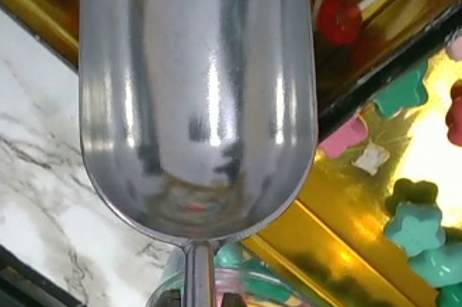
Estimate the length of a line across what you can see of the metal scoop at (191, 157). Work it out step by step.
Actual size ≈ 5.1 cm
Edge pixels: (83, 157), (312, 157)
Size in pixels = 312 − 83 = 229 px
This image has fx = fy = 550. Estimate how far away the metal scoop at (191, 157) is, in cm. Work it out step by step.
Distance = focal length × actual size ÷ size in pixels = 550 × 5.1 ÷ 229 = 12.2 cm
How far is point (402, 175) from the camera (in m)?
0.212
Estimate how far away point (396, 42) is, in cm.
13.6
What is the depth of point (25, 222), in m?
0.286
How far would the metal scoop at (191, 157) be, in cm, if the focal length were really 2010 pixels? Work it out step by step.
Distance = focal length × actual size ÷ size in pixels = 2010 × 5.1 ÷ 229 = 44.8 cm
